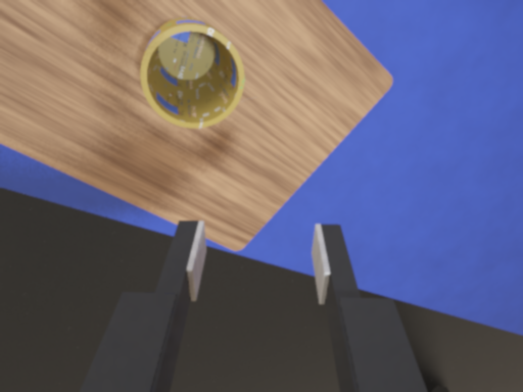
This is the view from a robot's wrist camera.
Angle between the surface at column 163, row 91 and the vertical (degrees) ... 5°
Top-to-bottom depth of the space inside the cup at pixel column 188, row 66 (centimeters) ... 9.0 cm
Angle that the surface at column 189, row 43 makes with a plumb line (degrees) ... 90°
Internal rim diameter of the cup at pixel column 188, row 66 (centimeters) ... 6.6 cm
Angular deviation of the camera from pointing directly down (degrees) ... 36°
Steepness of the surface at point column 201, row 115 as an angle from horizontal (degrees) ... 88°
